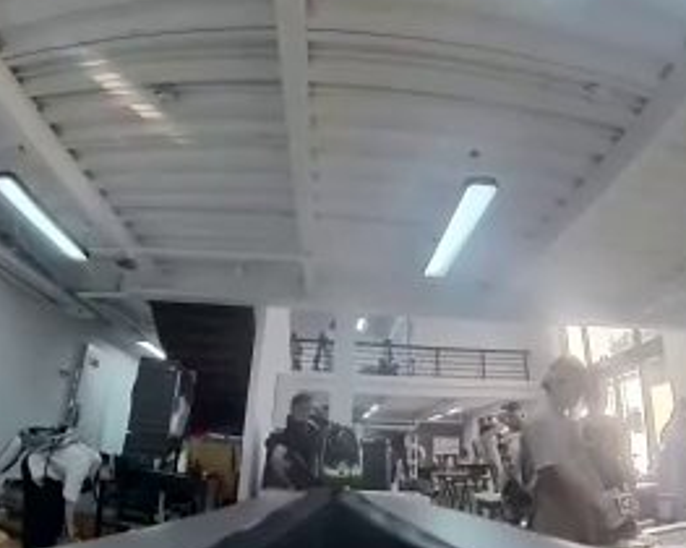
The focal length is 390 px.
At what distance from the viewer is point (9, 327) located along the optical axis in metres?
3.454

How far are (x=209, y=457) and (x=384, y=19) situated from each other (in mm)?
3643

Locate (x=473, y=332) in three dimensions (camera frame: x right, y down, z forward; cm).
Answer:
(159.1, 70.6, 462.3)

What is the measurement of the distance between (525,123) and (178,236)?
9.444 ft

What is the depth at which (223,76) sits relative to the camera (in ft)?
6.326

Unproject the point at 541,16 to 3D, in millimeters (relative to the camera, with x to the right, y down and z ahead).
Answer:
(885, -1169, 1514)

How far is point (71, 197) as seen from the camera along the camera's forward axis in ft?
8.534

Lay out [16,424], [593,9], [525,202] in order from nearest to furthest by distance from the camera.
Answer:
[593,9], [525,202], [16,424]

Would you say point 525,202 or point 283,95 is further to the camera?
point 525,202

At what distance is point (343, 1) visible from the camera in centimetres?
156.2

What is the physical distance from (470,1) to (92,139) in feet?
7.733

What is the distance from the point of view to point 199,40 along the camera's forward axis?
67.88 inches

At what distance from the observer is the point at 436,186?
2.647m

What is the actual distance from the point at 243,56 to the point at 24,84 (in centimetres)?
137.5

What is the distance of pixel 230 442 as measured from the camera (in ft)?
11.946

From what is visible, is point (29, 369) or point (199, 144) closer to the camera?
point (199, 144)

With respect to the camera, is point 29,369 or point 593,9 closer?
point 593,9

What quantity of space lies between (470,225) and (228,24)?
1.776 meters

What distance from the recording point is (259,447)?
12.630 feet

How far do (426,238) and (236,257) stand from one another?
1.632m

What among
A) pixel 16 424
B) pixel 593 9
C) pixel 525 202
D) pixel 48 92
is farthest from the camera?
pixel 16 424

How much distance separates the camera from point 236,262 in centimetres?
392.5

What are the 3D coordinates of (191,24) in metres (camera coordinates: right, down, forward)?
(-0.707, -1.186, 1.644)
